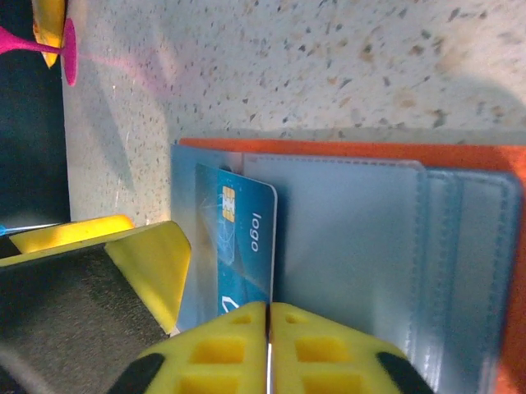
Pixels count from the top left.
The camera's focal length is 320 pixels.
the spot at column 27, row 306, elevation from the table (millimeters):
70
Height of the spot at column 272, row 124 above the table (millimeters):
0
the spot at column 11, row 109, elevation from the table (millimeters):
58
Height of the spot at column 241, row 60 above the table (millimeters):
0
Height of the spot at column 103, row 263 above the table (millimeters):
52
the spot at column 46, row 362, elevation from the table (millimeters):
67
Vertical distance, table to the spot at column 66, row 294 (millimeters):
61
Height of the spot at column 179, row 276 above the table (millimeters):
26
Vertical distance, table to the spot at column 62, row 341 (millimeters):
63
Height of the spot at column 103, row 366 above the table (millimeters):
54
